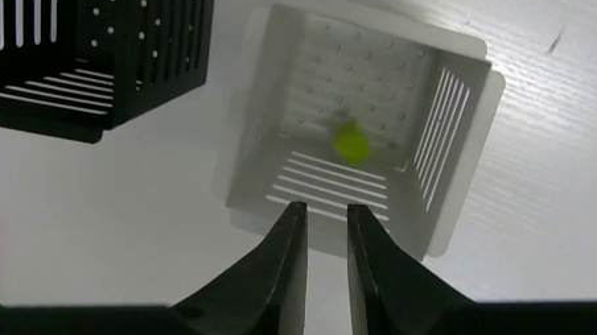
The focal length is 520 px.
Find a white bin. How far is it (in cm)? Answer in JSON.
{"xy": [324, 62], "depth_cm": 27.2}
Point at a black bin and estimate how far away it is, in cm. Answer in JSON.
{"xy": [57, 20], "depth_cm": 26.0}
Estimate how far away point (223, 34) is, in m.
0.275
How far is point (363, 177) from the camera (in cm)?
25.7
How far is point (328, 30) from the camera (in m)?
0.267
